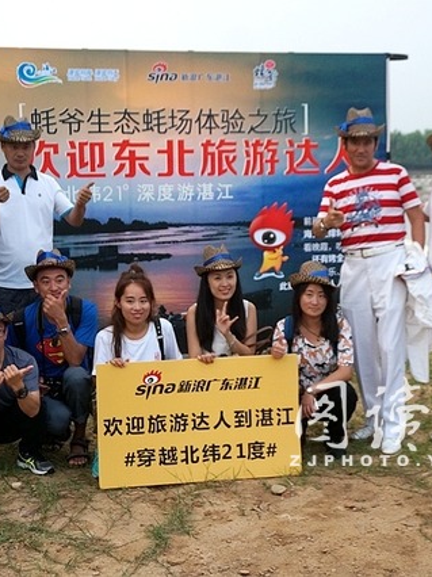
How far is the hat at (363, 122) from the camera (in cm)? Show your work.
Edge pixels: (338, 127), (383, 126)
Physical span ≈ 23.0 cm
Span in pixels = √((383 - 338)² + (127 - 126)²) = 45 px
Focal length ≈ 960 px
Depth = focal length × physical span / span in pixels = 960 × 23.0 / 45 = 490.7 cm
